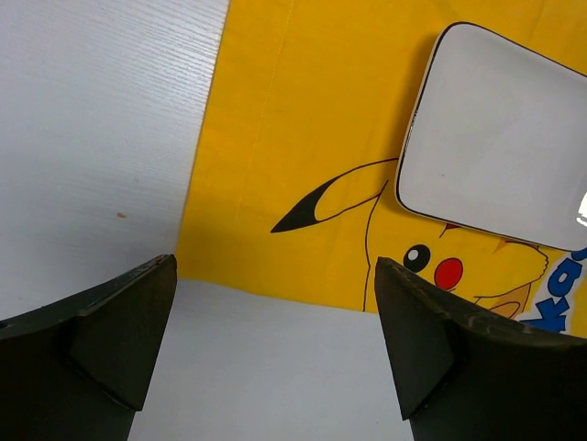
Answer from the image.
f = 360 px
How far apart are the yellow Pikachu placemat at (293, 138) and the spot at pixel (249, 200) in real space, point to point (centimeters)? No need to be exact. Tell me briefly. Answer unknown if you can't see it.

About 6cm.

Point to the white rectangular plate. Answer unknown if you can't see it.

(499, 138)

